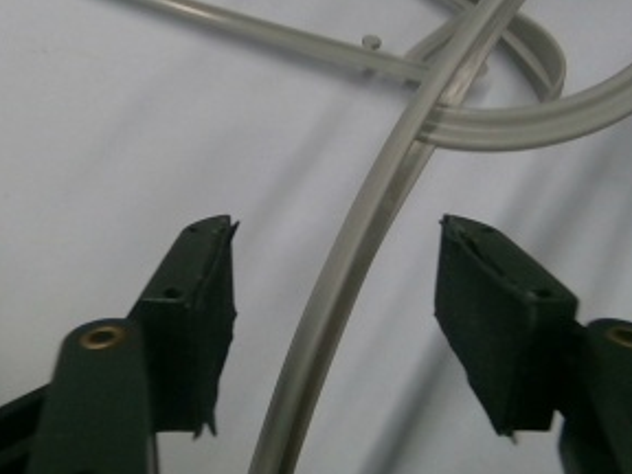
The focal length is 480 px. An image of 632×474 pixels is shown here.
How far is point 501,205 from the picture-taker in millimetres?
211

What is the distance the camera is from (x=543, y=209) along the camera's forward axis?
208mm

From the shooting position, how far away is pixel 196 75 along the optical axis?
27.0cm

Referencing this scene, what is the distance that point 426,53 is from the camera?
0.24m

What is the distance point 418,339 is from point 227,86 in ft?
0.56

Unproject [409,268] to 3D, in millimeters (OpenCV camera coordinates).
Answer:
(39, 13, 204)

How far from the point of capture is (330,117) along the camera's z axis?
24.4cm

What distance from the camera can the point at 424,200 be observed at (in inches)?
8.55

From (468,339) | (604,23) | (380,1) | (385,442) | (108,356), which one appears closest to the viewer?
(108,356)

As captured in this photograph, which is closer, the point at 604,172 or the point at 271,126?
the point at 604,172

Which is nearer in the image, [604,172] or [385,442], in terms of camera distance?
[385,442]

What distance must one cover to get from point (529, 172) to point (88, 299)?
0.687 ft

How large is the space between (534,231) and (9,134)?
0.29 m

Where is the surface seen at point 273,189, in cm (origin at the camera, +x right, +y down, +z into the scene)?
(-2.1, -2.3, 23.0)

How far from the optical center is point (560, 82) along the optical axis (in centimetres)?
23.0

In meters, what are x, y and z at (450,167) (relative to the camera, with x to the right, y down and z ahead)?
(0.062, -0.032, 0.222)

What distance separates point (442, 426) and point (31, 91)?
0.966 ft

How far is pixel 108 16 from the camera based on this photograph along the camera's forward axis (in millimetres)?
304

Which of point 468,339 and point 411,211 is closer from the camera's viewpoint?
point 468,339

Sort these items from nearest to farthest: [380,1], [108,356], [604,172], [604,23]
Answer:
[108,356], [604,172], [604,23], [380,1]

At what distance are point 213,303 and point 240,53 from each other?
0.22 metres

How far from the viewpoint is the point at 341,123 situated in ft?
0.79

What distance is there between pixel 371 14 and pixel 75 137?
183 mm
